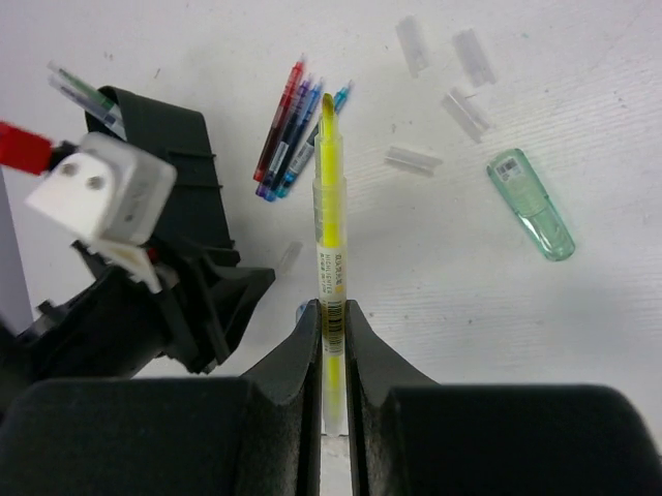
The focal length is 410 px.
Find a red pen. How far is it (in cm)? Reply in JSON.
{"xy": [297, 71], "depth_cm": 36.7}
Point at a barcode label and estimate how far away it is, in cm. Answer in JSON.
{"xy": [329, 257], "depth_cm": 12.7}
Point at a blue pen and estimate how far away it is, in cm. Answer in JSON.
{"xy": [306, 150], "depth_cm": 36.6}
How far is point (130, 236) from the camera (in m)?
0.190
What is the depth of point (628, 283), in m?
0.271
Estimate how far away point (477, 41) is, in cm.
29.8
